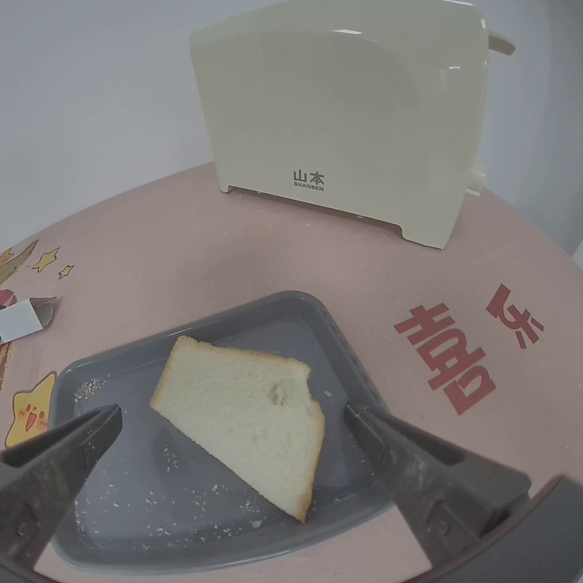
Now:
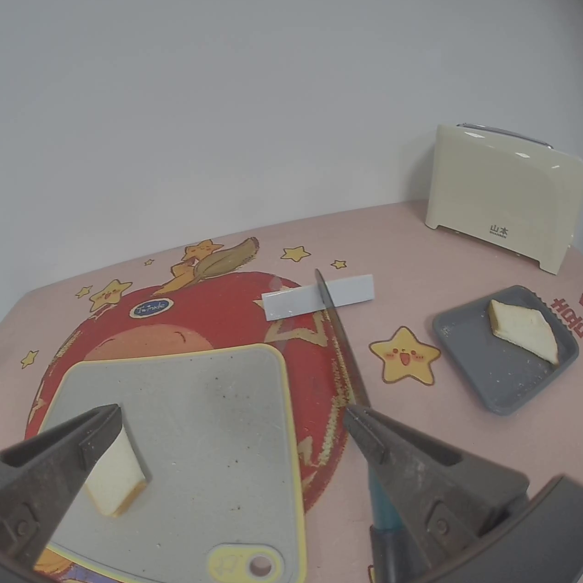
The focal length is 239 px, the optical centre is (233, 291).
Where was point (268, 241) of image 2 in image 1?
[42, 244]
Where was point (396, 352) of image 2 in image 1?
[28, 410]
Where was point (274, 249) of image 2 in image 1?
[36, 255]
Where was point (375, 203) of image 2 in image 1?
[179, 169]
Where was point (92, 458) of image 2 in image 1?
on the gripper
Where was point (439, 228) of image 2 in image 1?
[231, 190]
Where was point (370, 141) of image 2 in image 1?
[146, 92]
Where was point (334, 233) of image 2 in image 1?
[99, 223]
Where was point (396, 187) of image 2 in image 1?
[206, 142]
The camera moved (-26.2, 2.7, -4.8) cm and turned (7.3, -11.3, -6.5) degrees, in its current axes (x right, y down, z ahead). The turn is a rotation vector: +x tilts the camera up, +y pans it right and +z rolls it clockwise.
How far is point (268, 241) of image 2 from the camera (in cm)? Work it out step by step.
Same point in image 1: (42, 244)
Lens distortion: too large to triangulate
Depth: about 38.5 cm
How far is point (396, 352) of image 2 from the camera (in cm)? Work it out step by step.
Same point in image 1: (28, 410)
Lens distortion: too large to triangulate
Depth: about 18.1 cm
